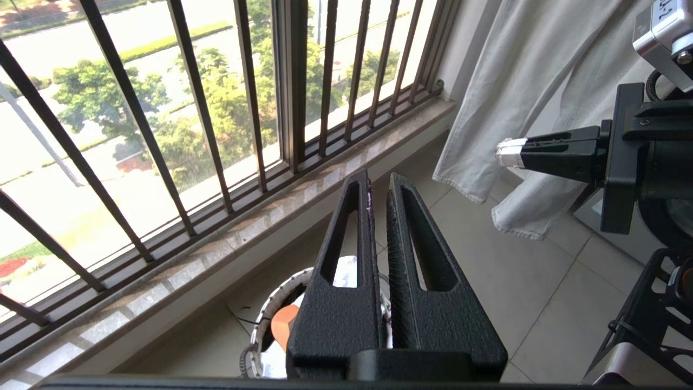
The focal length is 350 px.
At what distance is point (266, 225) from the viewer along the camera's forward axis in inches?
46.93

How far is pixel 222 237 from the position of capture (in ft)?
3.752

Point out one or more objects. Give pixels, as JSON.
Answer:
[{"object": "basket", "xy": [265, 314]}]

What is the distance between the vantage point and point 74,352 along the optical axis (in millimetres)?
902

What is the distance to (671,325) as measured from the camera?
0.500 metres

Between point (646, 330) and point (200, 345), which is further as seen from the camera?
point (200, 345)

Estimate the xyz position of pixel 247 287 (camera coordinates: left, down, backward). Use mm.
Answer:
(374, 332, -1349)

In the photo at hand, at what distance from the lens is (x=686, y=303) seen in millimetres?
508

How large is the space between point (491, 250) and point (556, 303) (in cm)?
32.2

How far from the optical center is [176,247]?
1033 millimetres

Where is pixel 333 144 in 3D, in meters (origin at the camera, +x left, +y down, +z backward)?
(0.042, -0.217, -1.365)

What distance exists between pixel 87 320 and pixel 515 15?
1316 mm

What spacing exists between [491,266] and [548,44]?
3.244 ft

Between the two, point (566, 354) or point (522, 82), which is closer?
point (522, 82)

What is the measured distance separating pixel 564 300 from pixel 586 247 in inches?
12.99

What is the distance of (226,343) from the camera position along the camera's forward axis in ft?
4.020

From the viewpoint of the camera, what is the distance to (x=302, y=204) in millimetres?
1258
